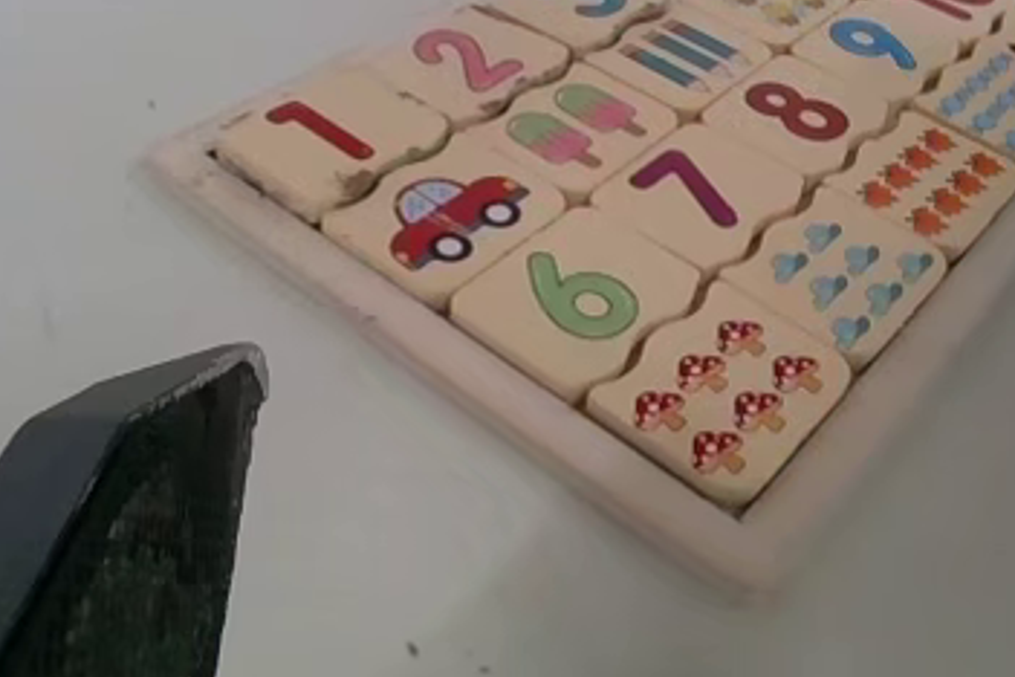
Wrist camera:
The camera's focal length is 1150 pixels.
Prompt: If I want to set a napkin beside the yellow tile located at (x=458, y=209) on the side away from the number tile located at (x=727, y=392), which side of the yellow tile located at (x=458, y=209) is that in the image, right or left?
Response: Left

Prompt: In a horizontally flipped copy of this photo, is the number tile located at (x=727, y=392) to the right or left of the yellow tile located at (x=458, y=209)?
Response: Left

